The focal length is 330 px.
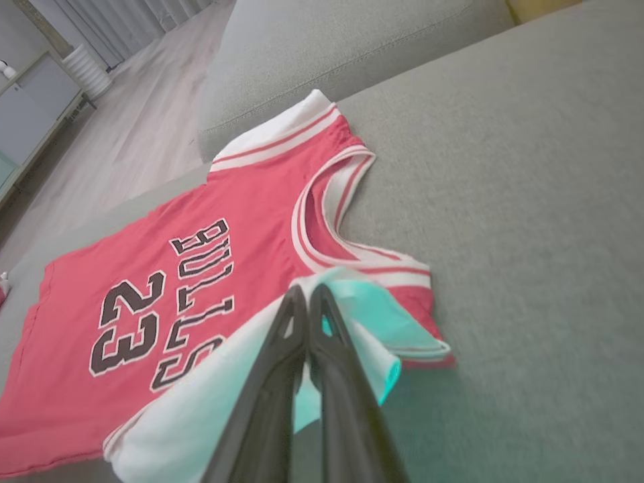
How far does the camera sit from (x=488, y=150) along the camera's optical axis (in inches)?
9.67

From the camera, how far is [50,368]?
0.955 ft

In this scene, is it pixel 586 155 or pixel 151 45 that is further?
pixel 151 45

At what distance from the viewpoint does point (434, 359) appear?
17.0cm

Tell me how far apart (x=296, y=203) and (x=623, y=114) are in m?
0.230

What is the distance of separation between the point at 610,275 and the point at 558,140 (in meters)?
0.103

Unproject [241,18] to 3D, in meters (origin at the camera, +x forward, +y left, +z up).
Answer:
(0.863, 0.206, 0.566)

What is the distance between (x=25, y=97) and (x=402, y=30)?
2794 mm

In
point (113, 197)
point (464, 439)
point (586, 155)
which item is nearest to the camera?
point (464, 439)

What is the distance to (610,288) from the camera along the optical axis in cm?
16.6

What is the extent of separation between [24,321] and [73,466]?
244 mm

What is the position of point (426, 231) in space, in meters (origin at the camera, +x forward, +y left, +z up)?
(0.223, -0.068, 0.007)

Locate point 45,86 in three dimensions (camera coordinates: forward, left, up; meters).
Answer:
(2.345, 2.029, 1.145)

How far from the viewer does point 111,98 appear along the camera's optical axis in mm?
2750

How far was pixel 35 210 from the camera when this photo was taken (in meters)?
1.893

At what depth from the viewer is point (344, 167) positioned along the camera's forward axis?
0.925 ft

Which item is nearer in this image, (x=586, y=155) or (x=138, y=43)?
(x=586, y=155)

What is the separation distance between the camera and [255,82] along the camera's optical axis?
0.591 metres

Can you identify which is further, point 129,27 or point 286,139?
point 129,27

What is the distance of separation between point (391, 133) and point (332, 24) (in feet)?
1.258

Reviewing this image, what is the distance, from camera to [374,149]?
29.5 centimetres

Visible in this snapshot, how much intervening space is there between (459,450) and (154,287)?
272 millimetres

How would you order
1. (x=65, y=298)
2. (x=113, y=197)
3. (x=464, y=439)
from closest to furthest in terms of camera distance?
(x=464, y=439) < (x=65, y=298) < (x=113, y=197)
